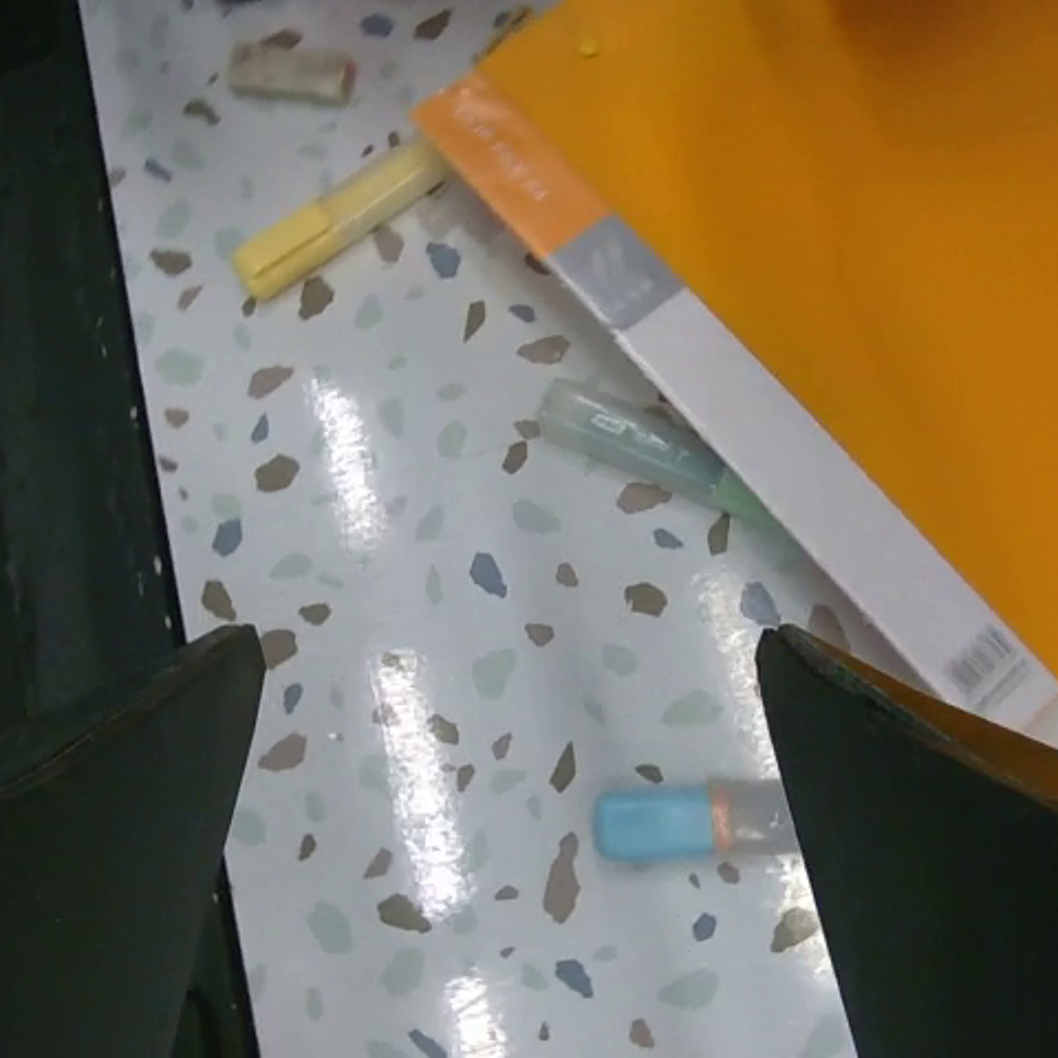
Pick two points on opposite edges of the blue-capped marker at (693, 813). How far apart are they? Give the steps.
True size ≈ 2.4 cm
Edge pixels: (691, 785), (697, 857)
Apparent size = √((697 − 691)² + (857 − 785)²) = 72 px
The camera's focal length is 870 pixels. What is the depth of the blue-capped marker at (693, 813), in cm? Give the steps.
Distance = focal length × true size ÷ apparent size = 870 × 2.4 ÷ 72 = 29.0 cm
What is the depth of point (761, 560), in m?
0.33
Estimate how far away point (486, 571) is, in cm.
33.7
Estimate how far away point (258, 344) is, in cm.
36.5
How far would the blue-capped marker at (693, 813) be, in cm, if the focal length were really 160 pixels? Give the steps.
Distance = focal length × true size ÷ apparent size = 160 × 2.4 ÷ 72 = 5.3 cm
